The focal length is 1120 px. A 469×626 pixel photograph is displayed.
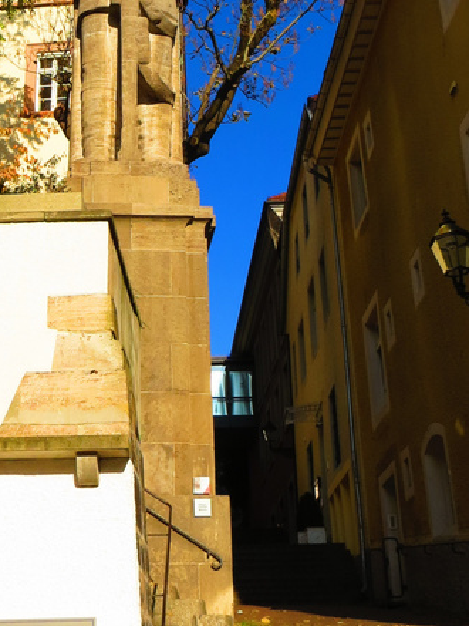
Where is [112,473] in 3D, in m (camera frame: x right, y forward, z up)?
(-0.75, 7.01, -0.96)

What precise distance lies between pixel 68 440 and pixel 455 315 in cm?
893

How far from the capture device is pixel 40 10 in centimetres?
2376

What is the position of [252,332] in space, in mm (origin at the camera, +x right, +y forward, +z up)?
(628, 41807, -644)

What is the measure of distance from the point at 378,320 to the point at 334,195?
172 inches

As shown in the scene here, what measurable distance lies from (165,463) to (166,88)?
16.4 ft

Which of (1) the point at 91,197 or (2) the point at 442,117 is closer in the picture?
(1) the point at 91,197

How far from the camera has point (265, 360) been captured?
3784 cm

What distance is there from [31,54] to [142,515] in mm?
17692

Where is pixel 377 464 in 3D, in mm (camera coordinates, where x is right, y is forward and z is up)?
(2395, 19728, -2505)

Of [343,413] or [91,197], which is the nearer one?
[91,197]

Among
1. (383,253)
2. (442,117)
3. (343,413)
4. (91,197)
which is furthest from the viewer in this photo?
(343,413)

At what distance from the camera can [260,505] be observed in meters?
37.5

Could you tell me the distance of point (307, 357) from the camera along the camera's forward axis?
27.7 m

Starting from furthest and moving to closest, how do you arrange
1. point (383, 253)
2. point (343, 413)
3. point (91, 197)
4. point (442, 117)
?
point (343, 413), point (383, 253), point (442, 117), point (91, 197)

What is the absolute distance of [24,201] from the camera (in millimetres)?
8663

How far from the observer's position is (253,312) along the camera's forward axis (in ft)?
134

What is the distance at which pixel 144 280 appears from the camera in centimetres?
1192

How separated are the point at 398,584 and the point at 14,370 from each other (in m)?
10.4

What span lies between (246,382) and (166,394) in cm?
3236

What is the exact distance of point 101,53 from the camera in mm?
13783

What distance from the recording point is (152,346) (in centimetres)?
1156

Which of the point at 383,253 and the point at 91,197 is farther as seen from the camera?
the point at 383,253
